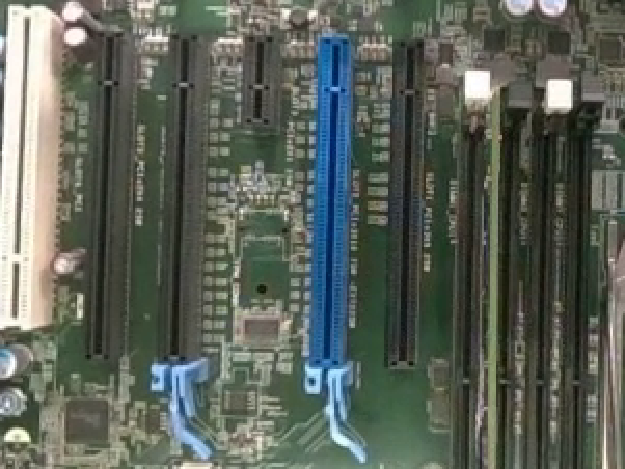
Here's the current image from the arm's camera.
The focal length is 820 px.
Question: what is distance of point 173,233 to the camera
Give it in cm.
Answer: 23.5 cm

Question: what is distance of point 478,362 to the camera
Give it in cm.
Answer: 22.8 cm

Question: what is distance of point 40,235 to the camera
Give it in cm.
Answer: 23.5 cm

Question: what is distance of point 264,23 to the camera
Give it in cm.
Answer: 23.7 cm

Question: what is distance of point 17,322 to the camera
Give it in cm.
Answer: 23.0 cm

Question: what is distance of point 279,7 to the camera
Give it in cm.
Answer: 23.7 cm

